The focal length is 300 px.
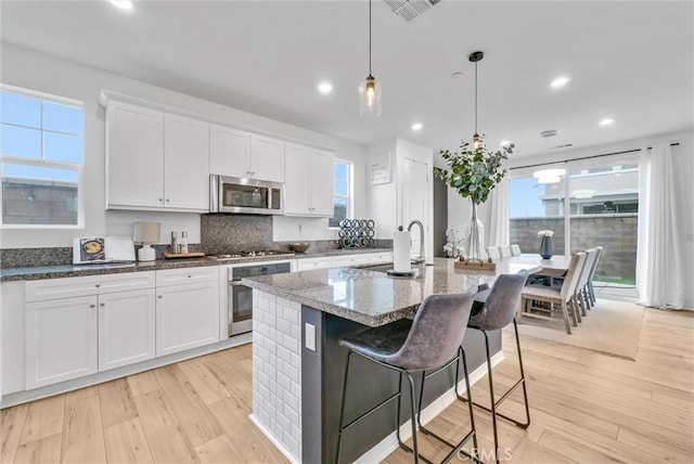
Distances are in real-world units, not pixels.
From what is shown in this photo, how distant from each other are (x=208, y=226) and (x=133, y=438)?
7.08ft

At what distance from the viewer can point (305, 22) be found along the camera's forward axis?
2123 mm

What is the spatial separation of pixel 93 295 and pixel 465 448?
9.13 feet

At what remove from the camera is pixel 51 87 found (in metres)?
2.56

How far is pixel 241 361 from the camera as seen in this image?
2748mm

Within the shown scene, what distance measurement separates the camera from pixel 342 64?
266 cm

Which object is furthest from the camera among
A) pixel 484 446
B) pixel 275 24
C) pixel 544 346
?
pixel 544 346

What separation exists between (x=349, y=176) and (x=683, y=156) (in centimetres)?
512

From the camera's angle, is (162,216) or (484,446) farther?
(162,216)

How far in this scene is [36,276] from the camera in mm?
2051

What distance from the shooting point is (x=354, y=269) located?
7.32 ft

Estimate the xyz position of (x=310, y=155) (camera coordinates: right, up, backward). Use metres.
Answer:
(-0.51, 1.07, -4.12)

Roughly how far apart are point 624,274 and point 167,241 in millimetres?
7078

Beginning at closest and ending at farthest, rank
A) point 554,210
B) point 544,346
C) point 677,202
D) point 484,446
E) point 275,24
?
point 484,446, point 275,24, point 544,346, point 677,202, point 554,210

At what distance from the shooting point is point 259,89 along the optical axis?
3.14m

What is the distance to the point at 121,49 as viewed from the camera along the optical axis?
2.43 m

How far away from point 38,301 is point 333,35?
288cm

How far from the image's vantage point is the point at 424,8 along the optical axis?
1972mm

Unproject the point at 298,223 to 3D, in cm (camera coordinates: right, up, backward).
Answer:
(-71, 12, -435)

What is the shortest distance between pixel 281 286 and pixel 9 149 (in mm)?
2807

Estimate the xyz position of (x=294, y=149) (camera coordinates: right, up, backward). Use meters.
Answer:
(-0.70, 1.10, -3.91)

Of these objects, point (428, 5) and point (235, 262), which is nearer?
point (428, 5)

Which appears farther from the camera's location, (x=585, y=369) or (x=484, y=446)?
(x=585, y=369)
